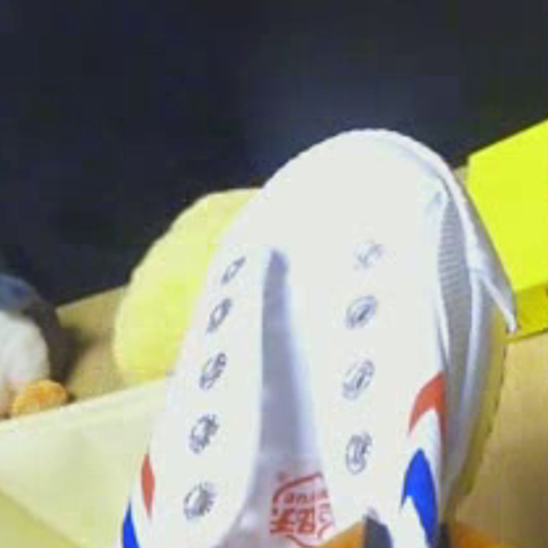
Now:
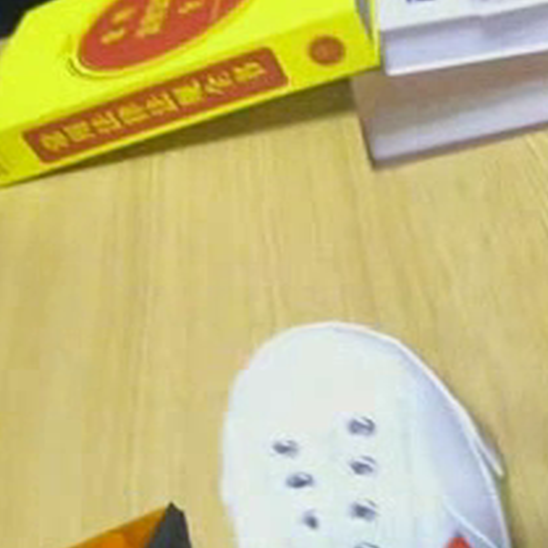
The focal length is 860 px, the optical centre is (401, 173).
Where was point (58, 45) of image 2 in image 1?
[545, 192]
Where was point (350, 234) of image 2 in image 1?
out of view
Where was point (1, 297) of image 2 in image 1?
out of view
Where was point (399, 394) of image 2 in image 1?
out of view
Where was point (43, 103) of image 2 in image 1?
out of view
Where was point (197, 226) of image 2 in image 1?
out of view
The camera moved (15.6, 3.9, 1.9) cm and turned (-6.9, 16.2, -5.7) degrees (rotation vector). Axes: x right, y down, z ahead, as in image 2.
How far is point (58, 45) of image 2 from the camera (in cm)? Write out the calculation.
In image 1: (545, 192)
Lens distortion: too large to triangulate
Depth ≈ 50.3 cm
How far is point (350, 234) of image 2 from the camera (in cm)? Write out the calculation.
In image 1: out of view, so can't triangulate
Depth ≈ 39.1 cm
